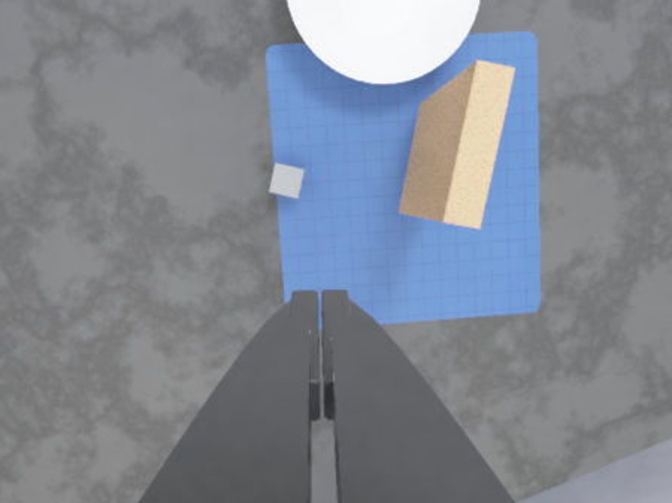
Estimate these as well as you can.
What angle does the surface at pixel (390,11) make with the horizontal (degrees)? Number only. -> 0
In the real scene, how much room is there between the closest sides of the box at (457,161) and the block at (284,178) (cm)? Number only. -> 11
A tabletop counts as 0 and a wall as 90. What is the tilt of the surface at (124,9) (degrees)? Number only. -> 0
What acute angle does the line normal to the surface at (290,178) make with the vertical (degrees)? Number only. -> 0
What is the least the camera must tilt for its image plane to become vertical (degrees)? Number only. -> 82
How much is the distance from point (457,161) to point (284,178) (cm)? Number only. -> 18
